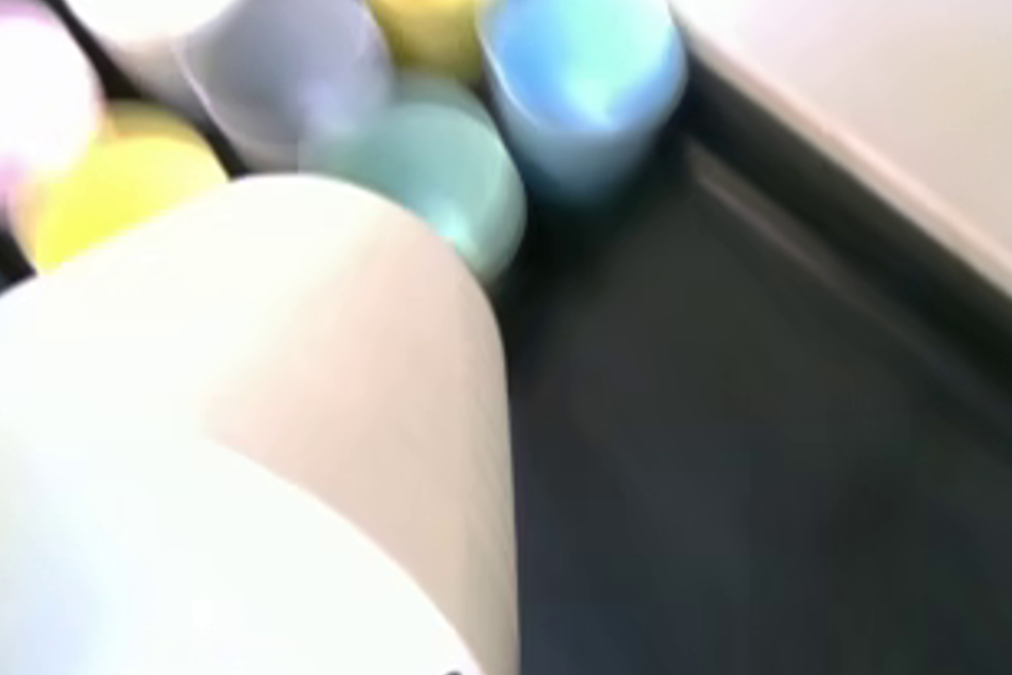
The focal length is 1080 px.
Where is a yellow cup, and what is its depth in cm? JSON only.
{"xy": [149, 168], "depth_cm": 39.9}
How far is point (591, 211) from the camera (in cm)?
47.8
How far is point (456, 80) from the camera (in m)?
0.444
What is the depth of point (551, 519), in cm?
44.5
